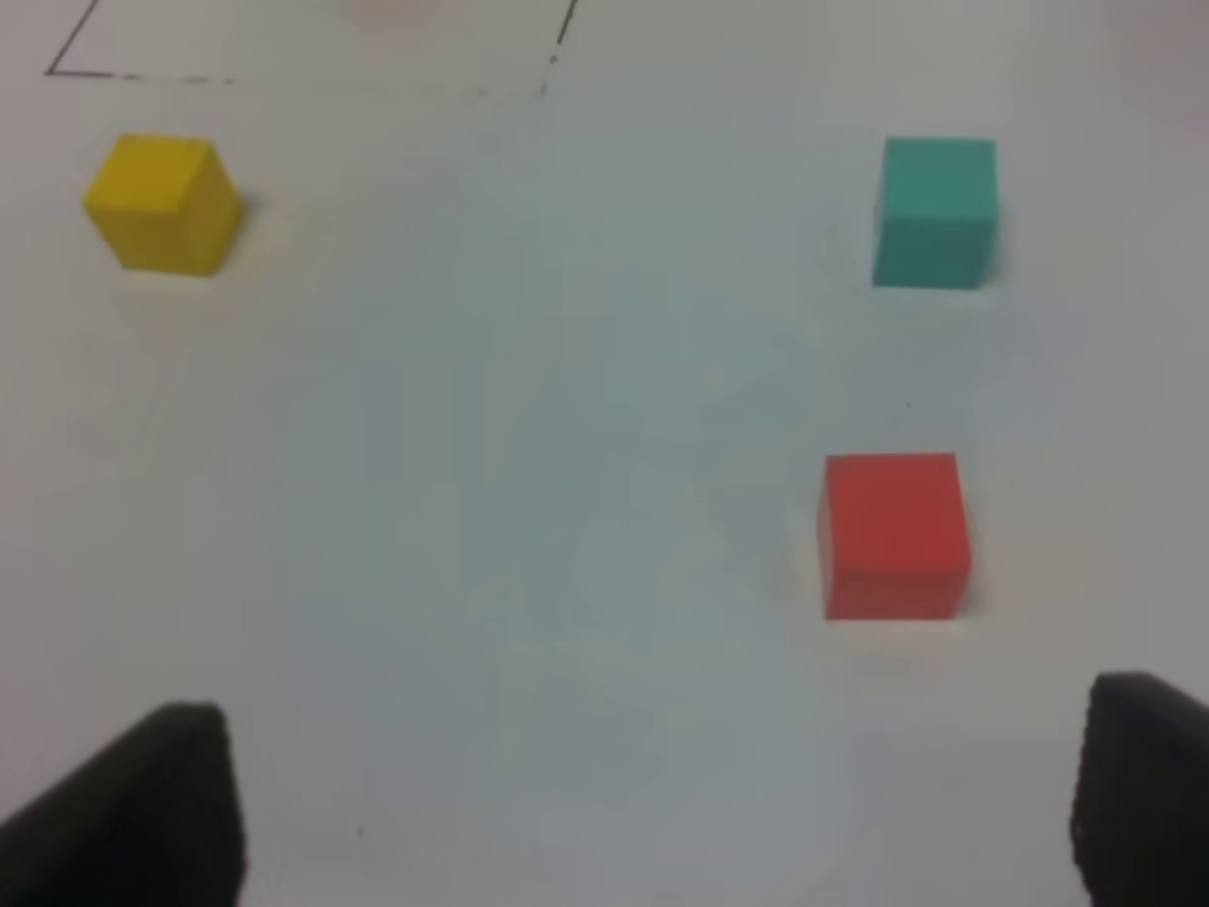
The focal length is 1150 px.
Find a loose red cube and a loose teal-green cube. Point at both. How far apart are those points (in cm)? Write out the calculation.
Loose red cube: at (894, 537), depth ≈ 35.3 cm
Loose teal-green cube: at (934, 212), depth ≈ 42.5 cm
Difference across the image ≈ 11.9 cm
Depth difference = 42.5 - 35.3 = 7.2 cm
Distance = √(difference across the image² + depth difference²) = √(11.9² + 7.2²) = 13.9 cm
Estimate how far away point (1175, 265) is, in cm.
46.2
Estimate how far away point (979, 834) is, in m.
0.341
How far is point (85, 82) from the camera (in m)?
0.557
